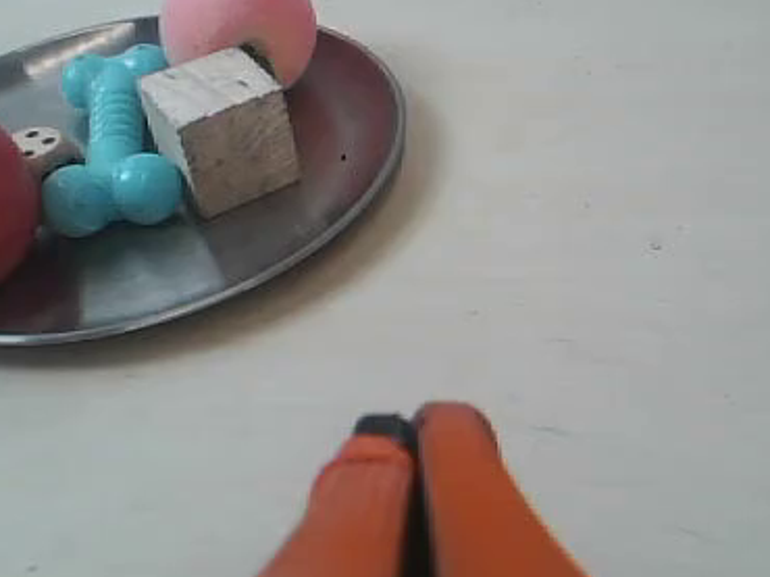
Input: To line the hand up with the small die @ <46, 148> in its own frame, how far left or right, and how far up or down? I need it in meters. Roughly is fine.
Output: Left: 0.16m, down: 0.06m.
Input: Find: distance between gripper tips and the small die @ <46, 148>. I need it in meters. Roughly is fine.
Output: About 0.37m.
